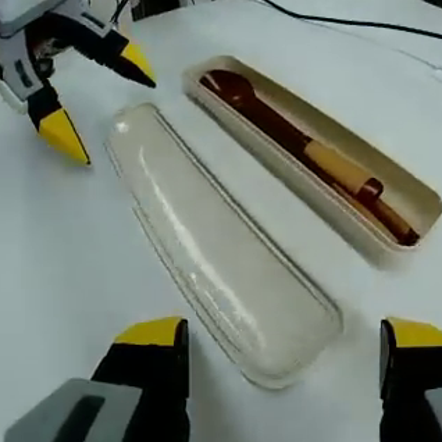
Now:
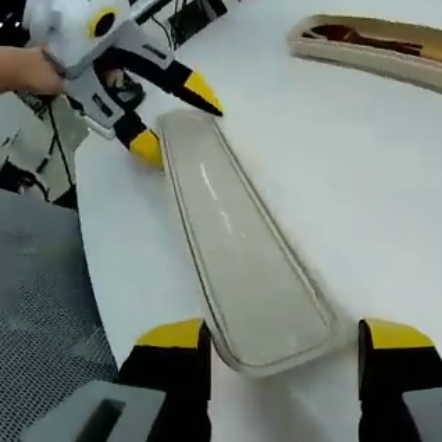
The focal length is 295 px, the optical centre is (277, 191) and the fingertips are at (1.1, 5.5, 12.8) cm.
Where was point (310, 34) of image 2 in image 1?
[209, 78]
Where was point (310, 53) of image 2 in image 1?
[198, 98]
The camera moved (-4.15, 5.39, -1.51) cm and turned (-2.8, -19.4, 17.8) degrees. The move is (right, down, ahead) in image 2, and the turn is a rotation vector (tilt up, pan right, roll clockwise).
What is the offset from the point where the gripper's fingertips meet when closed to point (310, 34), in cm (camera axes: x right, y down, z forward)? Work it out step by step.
Same point in image 1: (209, 78)
Lens distortion: too large to triangulate
Estimated depth ≈ 26.3 cm
Right of the camera ≈ 3.3 cm
Down from the camera ≈ -15.7 cm
From the fingertips = (right, down, depth) - fingertips = (3.3, -15.7, 26.3) - (1.1, 5.5, 12.8) = (2.2, -21.2, 13.5) cm
Is that point where the fingertips would close? no
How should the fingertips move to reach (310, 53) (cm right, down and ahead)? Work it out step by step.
Same point in image 1: (198, 98)
Lens distortion: too large to triangulate
Estimated depth ≈ 26.6 cm
Right of the camera ≈ 3.3 cm
Down from the camera ≈ -13.6 cm
From the fingertips = (right, down, depth) - fingertips = (3.3, -13.6, 26.6) - (1.1, 5.5, 12.8) = (2.2, -19.1, 13.8) cm
Is that point where the fingertips would close? no
